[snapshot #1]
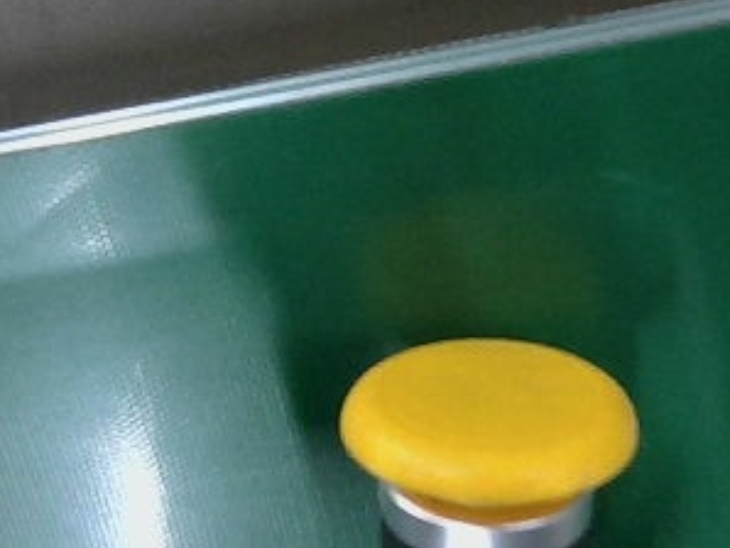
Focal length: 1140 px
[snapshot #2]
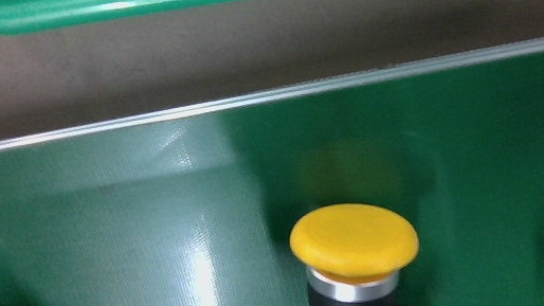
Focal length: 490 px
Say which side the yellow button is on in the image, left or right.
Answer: right
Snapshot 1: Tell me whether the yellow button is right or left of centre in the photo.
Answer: right
